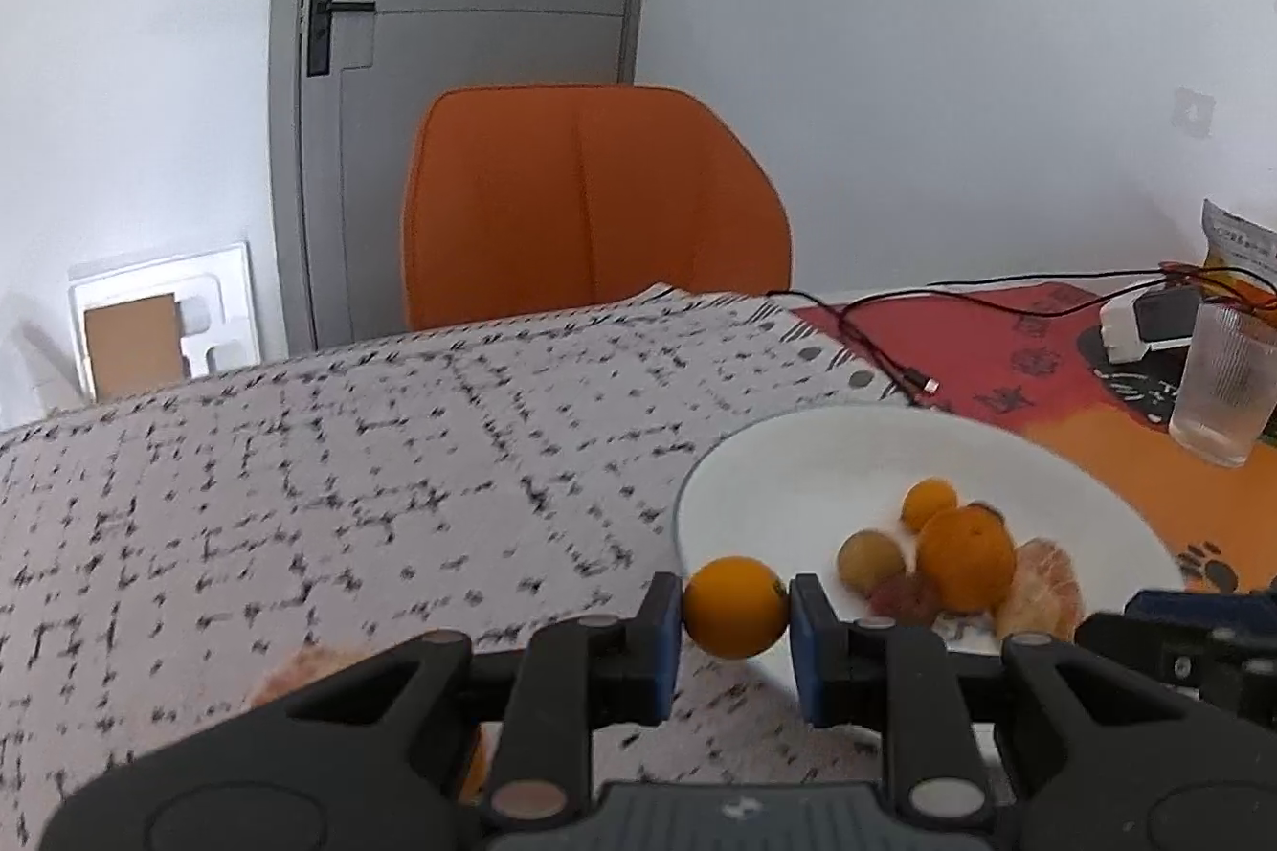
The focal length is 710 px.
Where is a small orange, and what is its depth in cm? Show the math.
Location: (733, 601)
Edges: (735, 556), (735, 659)
Span in pixels = 659 - 556 = 103 px
Real span ≈ 2.2 cm
Depth = focal length × real span / span in pixels = 710 × 2.2 / 103 = 15.2 cm
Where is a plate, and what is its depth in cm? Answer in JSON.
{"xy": [792, 484], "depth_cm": 30.9}
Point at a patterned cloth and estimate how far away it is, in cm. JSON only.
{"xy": [488, 480], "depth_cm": 31.4}
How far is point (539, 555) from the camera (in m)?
0.28
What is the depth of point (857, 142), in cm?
110.6
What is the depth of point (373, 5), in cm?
119.3
